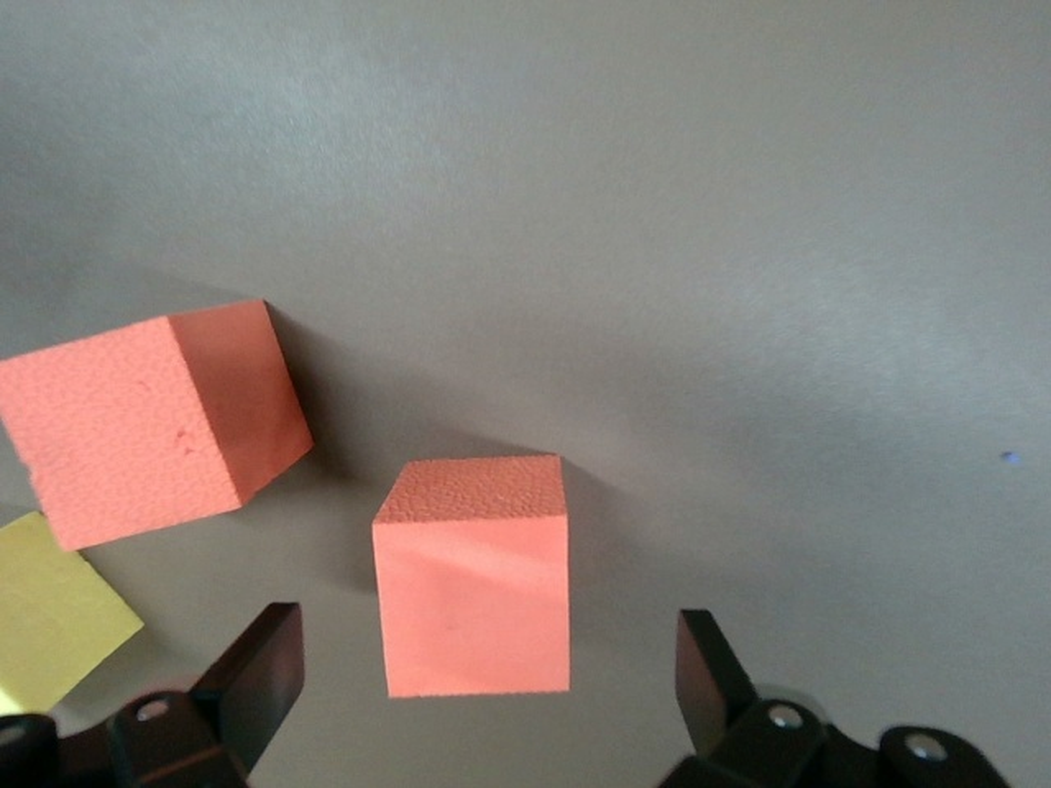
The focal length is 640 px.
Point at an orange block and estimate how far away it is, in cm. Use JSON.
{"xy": [472, 577], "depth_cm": 19.6}
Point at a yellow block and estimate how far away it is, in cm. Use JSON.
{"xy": [50, 618], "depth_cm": 23.5}
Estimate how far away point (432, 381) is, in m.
0.24
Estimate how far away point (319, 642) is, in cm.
26.8
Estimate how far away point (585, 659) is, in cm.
26.9
